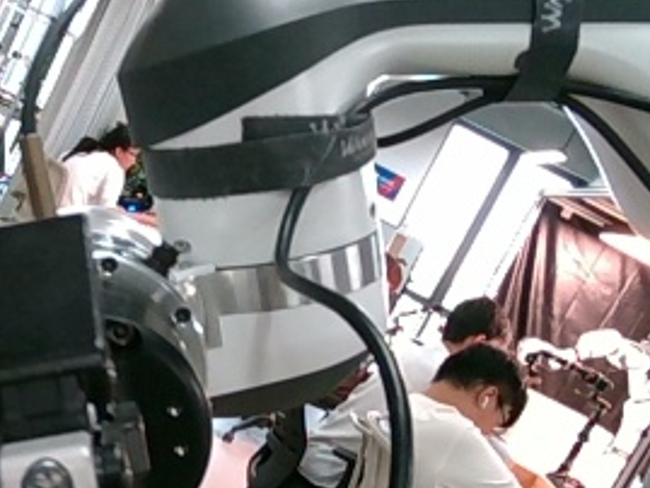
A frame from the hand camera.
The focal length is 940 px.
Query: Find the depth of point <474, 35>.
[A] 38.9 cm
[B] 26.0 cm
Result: [A]
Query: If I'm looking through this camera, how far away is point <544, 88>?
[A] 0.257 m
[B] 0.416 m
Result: [B]
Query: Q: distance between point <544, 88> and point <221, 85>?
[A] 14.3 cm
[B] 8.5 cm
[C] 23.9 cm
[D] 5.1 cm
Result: [A]
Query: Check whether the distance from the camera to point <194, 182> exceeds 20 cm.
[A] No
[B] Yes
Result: [B]
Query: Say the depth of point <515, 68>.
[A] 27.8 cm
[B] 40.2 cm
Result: [B]
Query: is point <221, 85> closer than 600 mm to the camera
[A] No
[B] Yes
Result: [B]
